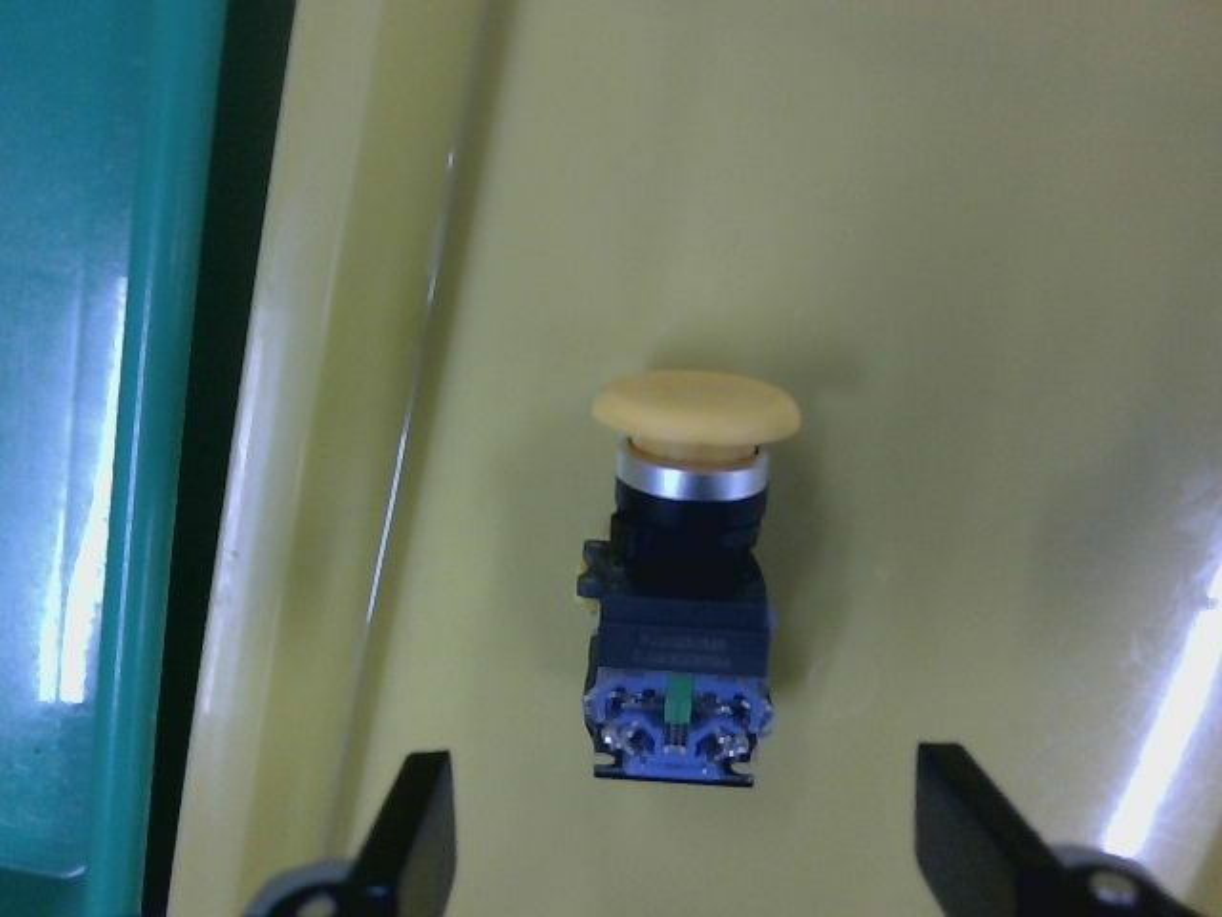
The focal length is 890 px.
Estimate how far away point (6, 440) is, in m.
0.192
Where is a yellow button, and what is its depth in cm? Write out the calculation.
Position in the image: (680, 415)
Edge pixels: (596, 418), (799, 418)
Size in the image = 799 - 596 = 203 px
Physical size ≈ 3.8 cm
Depth = focal length × physical size / size in the image = 890 × 3.8 / 203 = 16.7 cm
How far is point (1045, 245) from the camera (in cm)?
17.6
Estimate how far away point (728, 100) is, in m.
0.172
